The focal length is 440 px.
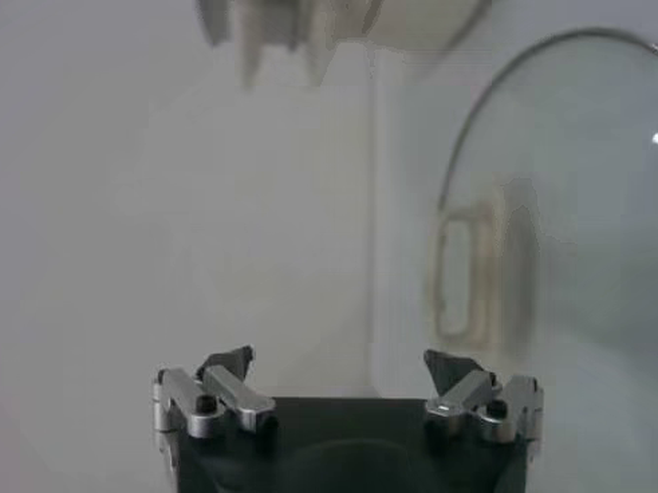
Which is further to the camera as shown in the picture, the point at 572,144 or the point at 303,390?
the point at 303,390

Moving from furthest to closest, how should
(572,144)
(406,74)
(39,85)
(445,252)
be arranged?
1. (39,85)
2. (406,74)
3. (445,252)
4. (572,144)

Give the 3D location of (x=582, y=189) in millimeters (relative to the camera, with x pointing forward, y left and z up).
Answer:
(252, -144, 32)

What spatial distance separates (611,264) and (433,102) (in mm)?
256

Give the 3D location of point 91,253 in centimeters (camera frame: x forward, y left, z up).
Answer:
(61.4, 33.5, -1.1)

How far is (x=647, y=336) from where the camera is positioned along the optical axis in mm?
213

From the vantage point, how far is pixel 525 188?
0.986ft

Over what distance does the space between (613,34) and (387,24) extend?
16.0cm

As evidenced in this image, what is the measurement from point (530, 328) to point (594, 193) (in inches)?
4.04

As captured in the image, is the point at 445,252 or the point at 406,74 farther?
the point at 406,74

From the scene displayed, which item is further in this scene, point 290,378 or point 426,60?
point 290,378

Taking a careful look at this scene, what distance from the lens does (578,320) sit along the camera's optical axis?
0.840ft

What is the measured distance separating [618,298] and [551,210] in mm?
69

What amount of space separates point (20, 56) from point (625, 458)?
77.4 cm

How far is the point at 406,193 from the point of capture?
1.706 feet

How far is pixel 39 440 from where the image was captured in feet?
2.010

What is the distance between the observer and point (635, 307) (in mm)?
219

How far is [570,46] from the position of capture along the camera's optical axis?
25.7cm

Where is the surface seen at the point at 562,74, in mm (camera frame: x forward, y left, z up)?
(262, -139, 102)

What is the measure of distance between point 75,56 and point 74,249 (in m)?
0.268

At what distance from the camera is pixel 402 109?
1.706 ft

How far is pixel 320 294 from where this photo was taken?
26.19 inches

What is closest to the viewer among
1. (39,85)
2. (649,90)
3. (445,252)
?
(649,90)
